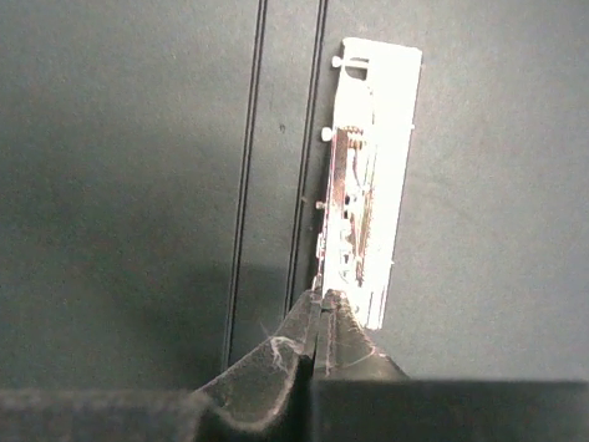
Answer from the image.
**Would the point at column 147, row 44 be more than 10 cm from the camera in this shot? Write 1 for yes and 0 for no.**
1

**Which has more distance from the camera: the bright metal clip at column 370, row 172 or the point at column 351, row 362?**
My answer is the bright metal clip at column 370, row 172.

**Tell me if the point at column 249, row 211 is beyond 14 cm from the camera. Write 1 for yes and 0 for no.**
1

